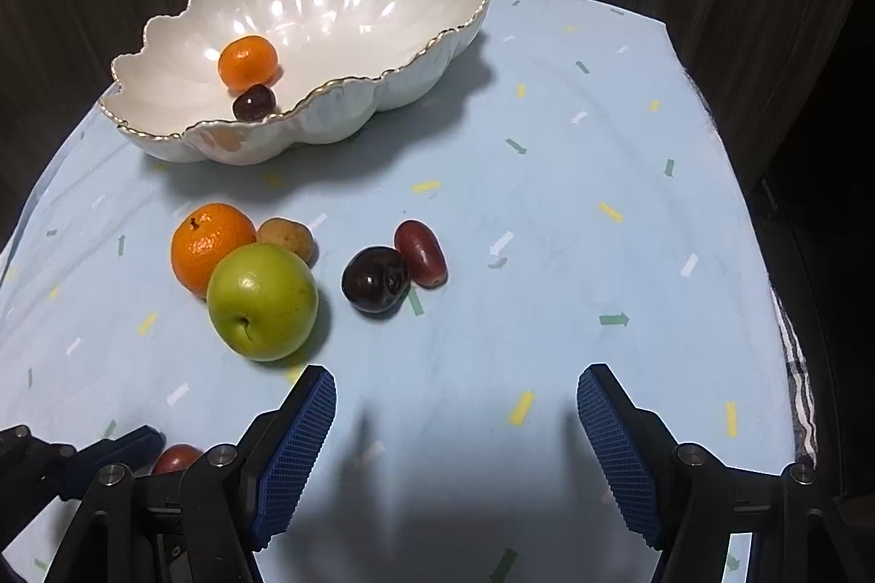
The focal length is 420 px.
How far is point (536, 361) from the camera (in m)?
0.166
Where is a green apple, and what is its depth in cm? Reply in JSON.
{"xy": [263, 293], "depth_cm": 14.2}
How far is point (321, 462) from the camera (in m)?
0.144
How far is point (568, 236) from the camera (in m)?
0.199
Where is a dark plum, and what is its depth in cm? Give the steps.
Position in the image: (376, 274)
Edge pixels: (352, 304), (400, 255)
Size in the image = √((400 − 352)² + (304 − 255)²) = 69 px
Real size ≈ 2.9 cm
Distance = focal length × real size / size in the image = 420 × 2.9 / 69 = 17.7 cm
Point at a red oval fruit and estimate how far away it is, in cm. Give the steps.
Position in the image: (424, 259)
Edge pixels: (404, 221), (438, 285)
Size in the image = √((438 − 404)² + (285 − 221)²) = 72 px
Real size ≈ 3.4 cm
Distance = focal length × real size / size in the image = 420 × 3.4 / 72 = 19.8 cm
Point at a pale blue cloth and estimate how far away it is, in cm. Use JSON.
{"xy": [424, 485], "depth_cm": 14.0}
